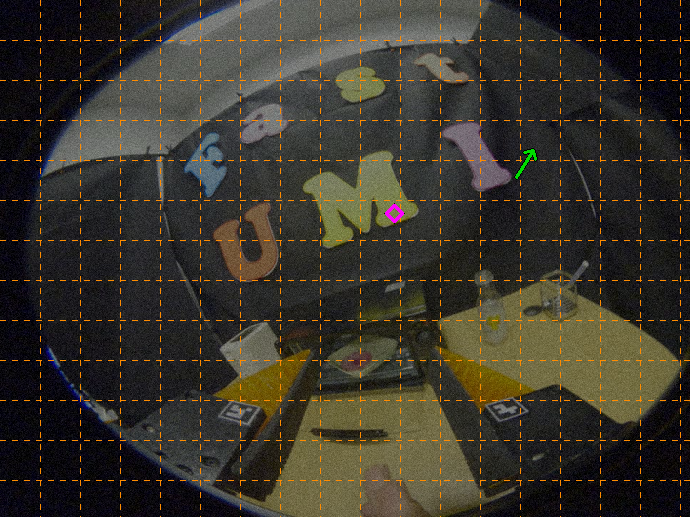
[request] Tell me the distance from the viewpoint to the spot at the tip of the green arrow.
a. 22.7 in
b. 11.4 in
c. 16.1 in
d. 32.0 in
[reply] a
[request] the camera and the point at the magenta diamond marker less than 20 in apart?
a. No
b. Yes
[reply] a
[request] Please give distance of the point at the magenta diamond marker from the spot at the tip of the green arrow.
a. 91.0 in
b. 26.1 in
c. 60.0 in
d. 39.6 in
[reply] b
